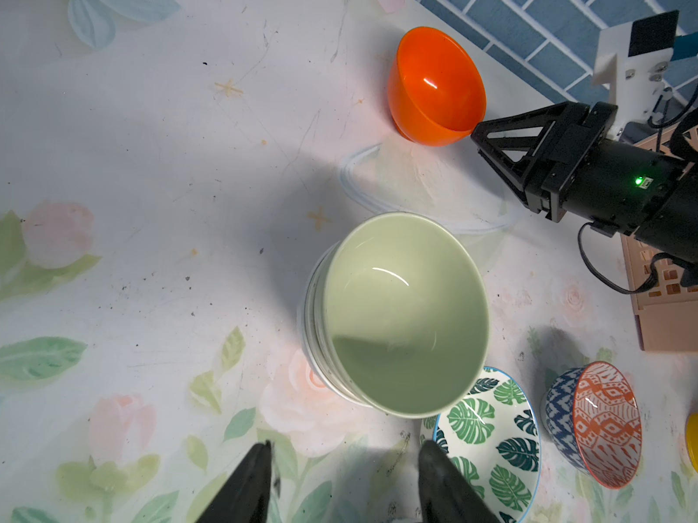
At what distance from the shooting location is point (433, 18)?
1.365 ft

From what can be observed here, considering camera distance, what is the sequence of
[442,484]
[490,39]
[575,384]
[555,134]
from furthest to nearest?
[490,39]
[575,384]
[555,134]
[442,484]

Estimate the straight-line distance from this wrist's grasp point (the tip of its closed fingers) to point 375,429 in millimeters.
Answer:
187

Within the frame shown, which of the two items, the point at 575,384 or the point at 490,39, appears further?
the point at 490,39

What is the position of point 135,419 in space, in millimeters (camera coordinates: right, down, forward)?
(-145, 101, 192)

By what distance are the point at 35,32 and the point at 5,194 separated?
11.8cm

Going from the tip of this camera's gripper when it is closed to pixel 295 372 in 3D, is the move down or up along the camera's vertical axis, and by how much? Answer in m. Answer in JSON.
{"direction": "down", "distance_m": 0.032}

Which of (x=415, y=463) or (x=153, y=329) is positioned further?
(x=415, y=463)

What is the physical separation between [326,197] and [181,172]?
123mm

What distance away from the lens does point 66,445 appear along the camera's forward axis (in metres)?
0.175

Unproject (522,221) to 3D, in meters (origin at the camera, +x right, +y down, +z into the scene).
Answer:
(0.234, -0.049, 0.404)

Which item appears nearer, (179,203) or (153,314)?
(153,314)

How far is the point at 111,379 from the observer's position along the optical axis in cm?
19.2

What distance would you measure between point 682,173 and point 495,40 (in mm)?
346

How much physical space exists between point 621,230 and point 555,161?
67mm

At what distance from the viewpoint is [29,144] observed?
8.00 inches

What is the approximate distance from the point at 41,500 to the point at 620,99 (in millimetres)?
473

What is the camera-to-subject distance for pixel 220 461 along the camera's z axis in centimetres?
20.6

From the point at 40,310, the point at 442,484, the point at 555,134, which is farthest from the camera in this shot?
the point at 555,134

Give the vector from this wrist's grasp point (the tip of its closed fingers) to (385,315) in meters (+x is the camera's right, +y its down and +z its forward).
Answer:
(0.029, -0.016, 0.131)

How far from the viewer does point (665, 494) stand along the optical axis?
0.413m

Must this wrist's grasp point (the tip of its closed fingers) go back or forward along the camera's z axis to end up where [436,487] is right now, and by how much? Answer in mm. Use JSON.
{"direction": "back", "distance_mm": 21}

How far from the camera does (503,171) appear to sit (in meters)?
0.254

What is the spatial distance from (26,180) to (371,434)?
1.029ft

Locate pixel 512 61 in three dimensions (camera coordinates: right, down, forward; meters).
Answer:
(0.250, -0.285, 0.471)

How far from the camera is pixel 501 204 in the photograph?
0.393 meters

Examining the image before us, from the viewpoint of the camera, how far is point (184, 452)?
198 mm
